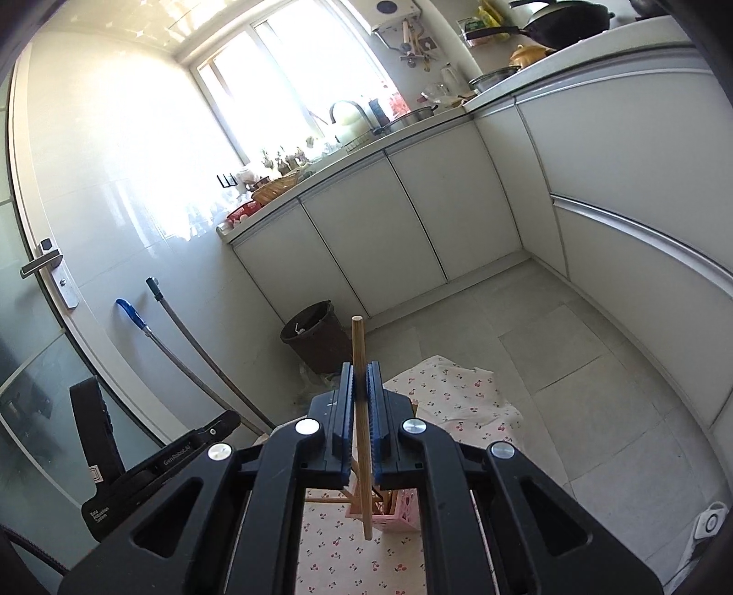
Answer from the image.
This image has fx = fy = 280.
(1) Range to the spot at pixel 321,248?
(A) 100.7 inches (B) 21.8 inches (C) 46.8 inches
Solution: (C) 46.8 inches
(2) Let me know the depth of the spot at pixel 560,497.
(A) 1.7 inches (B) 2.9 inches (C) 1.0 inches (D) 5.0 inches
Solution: (A) 1.7 inches
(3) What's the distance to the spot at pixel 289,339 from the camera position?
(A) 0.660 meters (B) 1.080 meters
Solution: (B) 1.080 meters
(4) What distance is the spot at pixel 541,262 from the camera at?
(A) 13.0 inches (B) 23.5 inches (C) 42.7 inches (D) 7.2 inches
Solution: (C) 42.7 inches
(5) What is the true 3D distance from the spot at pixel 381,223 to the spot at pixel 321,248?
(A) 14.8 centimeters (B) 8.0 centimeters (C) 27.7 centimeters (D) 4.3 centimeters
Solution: (C) 27.7 centimeters
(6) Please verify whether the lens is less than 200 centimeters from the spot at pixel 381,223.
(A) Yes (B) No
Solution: (A) Yes
